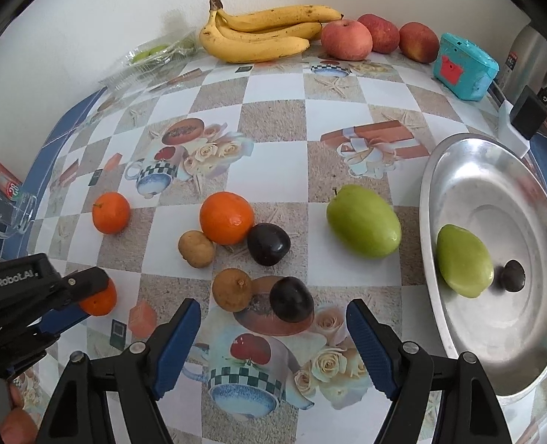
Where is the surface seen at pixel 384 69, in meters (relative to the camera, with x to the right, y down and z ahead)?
(0.151, -0.213, 0.234)

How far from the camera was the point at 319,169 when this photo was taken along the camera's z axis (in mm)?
176

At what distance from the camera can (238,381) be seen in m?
0.119

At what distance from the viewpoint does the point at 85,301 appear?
0.119 m

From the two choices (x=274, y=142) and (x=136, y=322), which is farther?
(x=274, y=142)

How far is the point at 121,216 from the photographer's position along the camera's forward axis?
0.168 meters

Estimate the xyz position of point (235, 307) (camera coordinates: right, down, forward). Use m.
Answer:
(-0.023, 0.050, 0.126)

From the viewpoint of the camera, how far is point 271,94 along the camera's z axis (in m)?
0.222

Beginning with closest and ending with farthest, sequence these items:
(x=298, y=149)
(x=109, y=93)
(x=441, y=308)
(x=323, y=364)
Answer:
(x=441, y=308) < (x=323, y=364) < (x=298, y=149) < (x=109, y=93)

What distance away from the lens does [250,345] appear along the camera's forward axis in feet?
0.422

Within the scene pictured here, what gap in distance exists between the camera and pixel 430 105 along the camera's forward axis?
19.8 centimetres

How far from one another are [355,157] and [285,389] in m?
0.180

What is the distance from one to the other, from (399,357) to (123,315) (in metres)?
0.191

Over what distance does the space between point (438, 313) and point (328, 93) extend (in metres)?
0.225

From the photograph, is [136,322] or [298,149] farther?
[298,149]

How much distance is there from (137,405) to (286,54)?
1.160 ft

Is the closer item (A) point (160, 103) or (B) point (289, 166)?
(B) point (289, 166)

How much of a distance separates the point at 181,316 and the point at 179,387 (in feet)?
0.281

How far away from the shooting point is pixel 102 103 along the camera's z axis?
0.328 m

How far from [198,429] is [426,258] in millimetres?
188

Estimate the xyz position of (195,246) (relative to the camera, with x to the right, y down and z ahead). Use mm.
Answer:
(-50, 15, 140)

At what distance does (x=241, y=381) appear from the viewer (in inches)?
4.66

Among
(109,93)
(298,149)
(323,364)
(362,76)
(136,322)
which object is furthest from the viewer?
(109,93)
